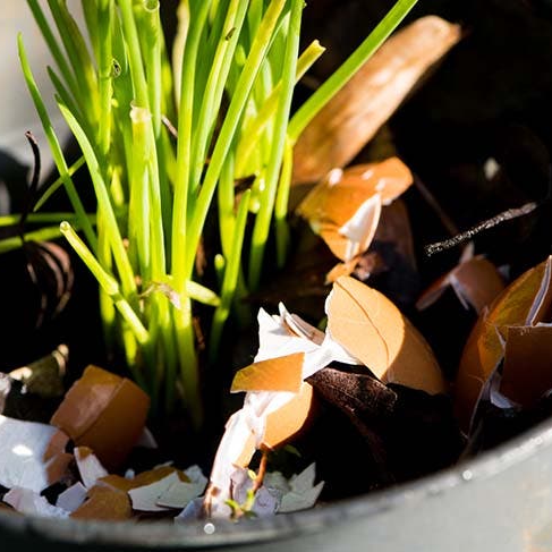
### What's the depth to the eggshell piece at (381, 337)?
0.426 m.

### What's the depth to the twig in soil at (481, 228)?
0.450 m.

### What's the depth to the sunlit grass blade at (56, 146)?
0.412 m.

